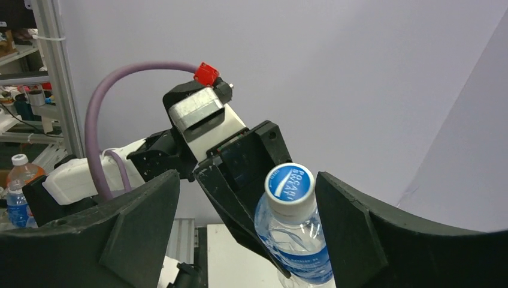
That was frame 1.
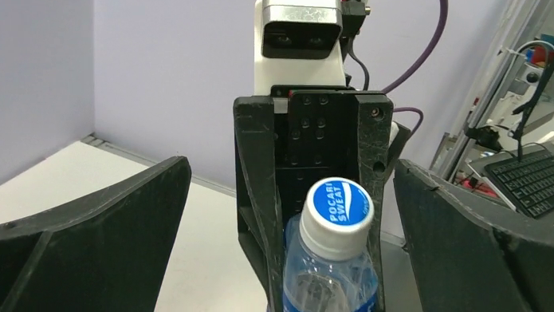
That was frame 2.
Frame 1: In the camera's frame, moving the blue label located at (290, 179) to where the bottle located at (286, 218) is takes 0.002 metres left, 0.024 metres down and 0.003 metres forward.
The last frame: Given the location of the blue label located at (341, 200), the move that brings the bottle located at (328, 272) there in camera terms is 0.005 metres right, 0.031 metres up and 0.001 metres back.
